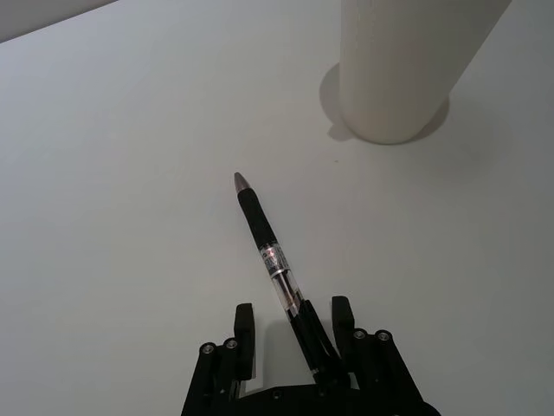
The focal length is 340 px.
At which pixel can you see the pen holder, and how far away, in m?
(407, 61), 0.162 m

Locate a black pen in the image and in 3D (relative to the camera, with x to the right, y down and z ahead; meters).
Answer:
(270, 251), at (-0.004, 0.027, 0.187)

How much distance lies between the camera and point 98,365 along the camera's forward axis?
0.555ft

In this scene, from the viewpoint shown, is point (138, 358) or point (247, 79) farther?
point (247, 79)

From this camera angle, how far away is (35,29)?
0.315m

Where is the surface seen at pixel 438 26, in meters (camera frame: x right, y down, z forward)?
(0.068, -0.074, 0.143)

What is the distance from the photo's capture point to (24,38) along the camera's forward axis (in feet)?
1.000

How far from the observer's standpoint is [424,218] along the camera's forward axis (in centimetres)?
20.3

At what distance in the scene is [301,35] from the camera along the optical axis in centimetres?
28.4

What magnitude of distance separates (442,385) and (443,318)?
3.2cm

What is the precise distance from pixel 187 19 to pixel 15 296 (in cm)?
25.4

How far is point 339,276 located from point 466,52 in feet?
0.419

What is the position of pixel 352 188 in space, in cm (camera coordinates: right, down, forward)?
(4.6, -0.9, 21.2)

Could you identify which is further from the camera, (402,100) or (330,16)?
(330,16)

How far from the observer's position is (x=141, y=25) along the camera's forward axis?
0.303 m

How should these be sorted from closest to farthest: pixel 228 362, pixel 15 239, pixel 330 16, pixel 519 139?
pixel 228 362, pixel 15 239, pixel 519 139, pixel 330 16

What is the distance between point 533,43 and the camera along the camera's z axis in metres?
0.274

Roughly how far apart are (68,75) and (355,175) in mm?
242

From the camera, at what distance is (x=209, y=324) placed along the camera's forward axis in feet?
0.581
